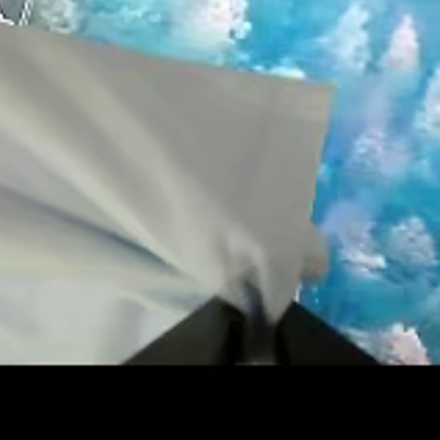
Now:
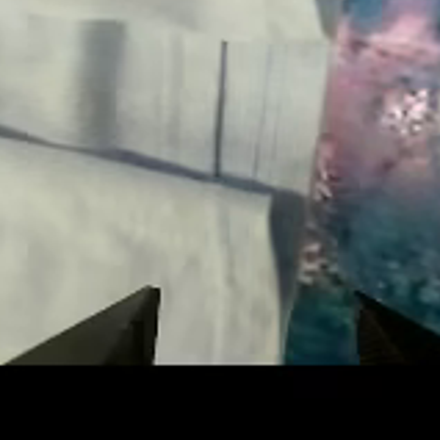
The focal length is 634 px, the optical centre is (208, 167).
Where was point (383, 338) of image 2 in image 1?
on the gripper
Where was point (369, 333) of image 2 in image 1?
on the gripper
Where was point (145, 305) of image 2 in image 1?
on the gripper
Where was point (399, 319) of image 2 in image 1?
on the gripper
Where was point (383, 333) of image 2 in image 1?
on the gripper
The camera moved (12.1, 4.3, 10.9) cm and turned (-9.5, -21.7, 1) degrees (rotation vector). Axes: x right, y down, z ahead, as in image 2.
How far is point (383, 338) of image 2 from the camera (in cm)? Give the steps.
Match in image 1: it moves with the camera, so can't triangulate
Depth by eye ≈ 13.5 cm
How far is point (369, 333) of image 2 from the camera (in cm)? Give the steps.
Match in image 1: it moves with the camera, so can't triangulate
Depth by eye ≈ 14.6 cm
